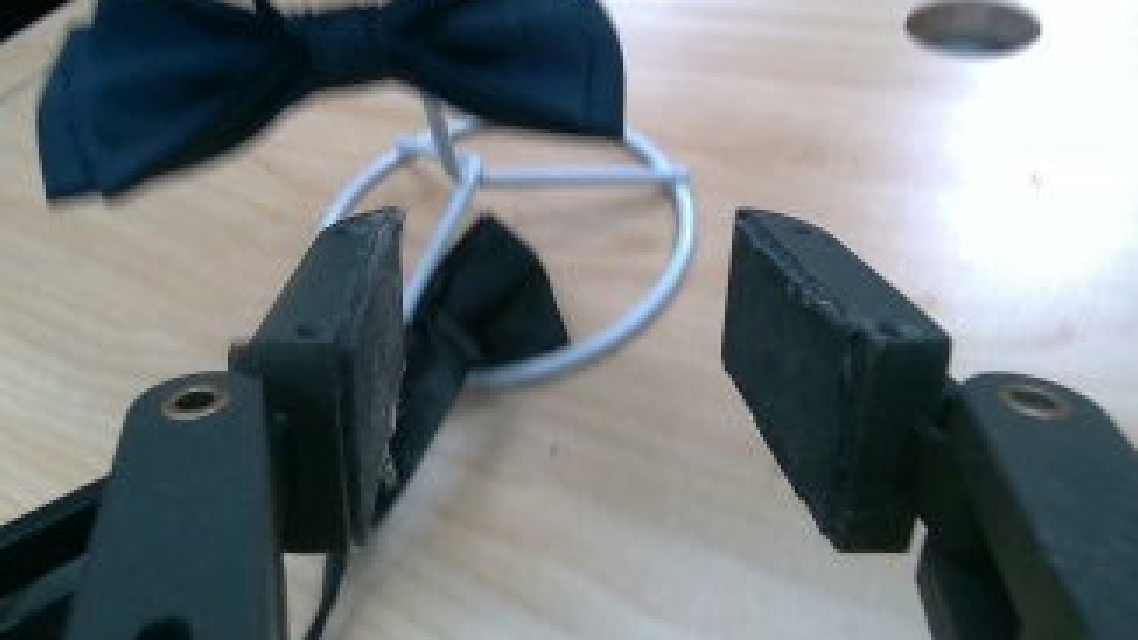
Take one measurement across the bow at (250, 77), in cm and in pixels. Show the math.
Real span ≈ 11.3 cm
Endpoints: (46, 93), (618, 51)
Apparent span = √((618 - 46)² + (93 - 51)²) = 574 px
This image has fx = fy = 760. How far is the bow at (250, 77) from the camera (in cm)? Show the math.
Depth = focal length · real span / apparent span = 760 · 11.3 / 574 = 15.0 cm
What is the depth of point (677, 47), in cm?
34.1
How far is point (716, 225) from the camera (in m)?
0.26
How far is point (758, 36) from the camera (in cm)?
33.6
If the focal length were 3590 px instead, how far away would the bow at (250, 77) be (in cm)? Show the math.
Depth = focal length · real span / apparent span = 3590 · 11.3 / 574 = 70.7 cm
